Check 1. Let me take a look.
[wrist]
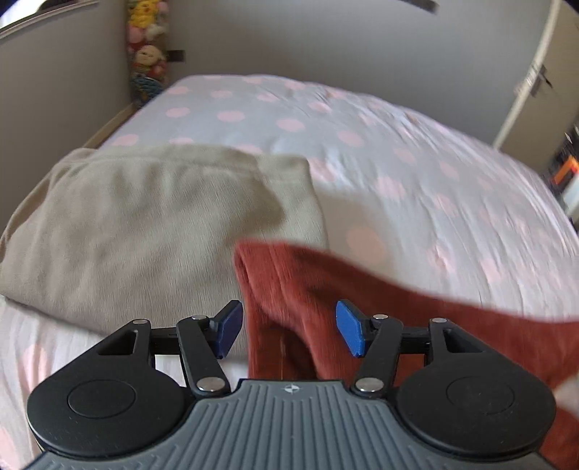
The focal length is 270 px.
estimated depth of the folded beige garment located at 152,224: 11.8 in.
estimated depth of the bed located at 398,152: 25.2 in.
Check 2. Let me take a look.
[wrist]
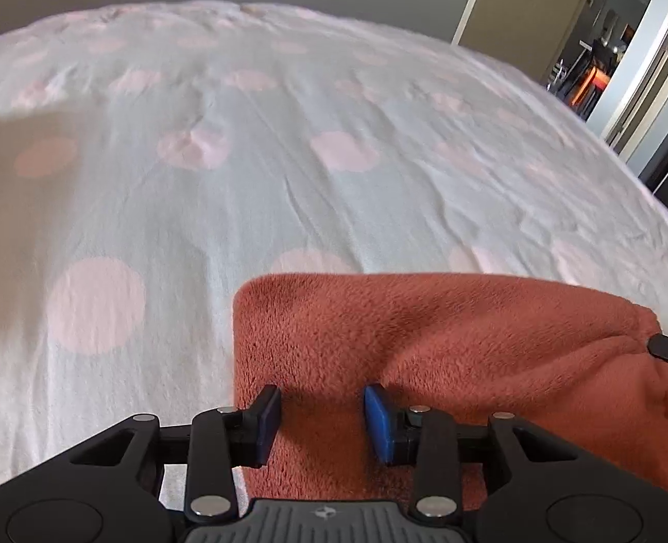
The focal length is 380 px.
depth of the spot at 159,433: 3.3 in.
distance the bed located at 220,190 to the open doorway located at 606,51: 181.6 in.
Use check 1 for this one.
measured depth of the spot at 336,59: 53.0 in.
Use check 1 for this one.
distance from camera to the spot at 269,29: 49.0 in.
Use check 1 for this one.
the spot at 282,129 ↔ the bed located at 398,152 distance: 12.0 in.
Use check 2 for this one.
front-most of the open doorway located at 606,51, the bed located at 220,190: The bed.
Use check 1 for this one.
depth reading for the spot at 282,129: 23.7 in.
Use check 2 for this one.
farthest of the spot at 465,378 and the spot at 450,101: The spot at 450,101.
